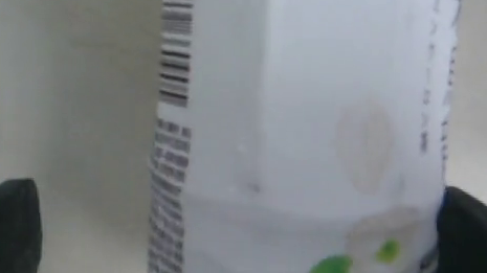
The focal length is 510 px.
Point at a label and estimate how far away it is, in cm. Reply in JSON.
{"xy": [299, 96], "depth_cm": 8.4}
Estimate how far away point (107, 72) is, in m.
0.142
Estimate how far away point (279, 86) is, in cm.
8.4
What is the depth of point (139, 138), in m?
0.146
